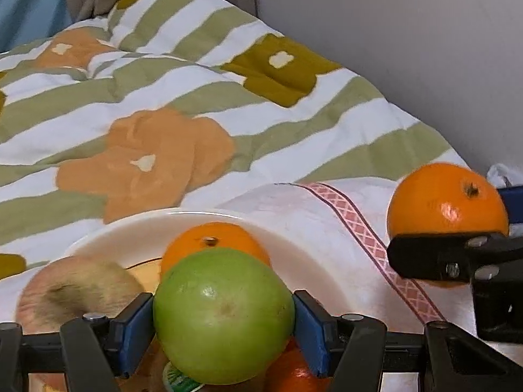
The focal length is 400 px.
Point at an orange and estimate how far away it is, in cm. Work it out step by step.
Position in the image: (208, 235)
Endpoints: (165, 252), (257, 241)
Size in the image = √((257 − 165)² + (252 − 241)²) = 93 px
True size ≈ 5.0 cm
Distance = focal length × true size / size in the image = 400 × 5.0 / 93 = 21.5 cm
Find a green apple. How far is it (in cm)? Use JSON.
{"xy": [223, 311], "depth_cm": 12.1}
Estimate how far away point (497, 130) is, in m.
0.682
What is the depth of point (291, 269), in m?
0.236
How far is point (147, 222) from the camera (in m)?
0.250
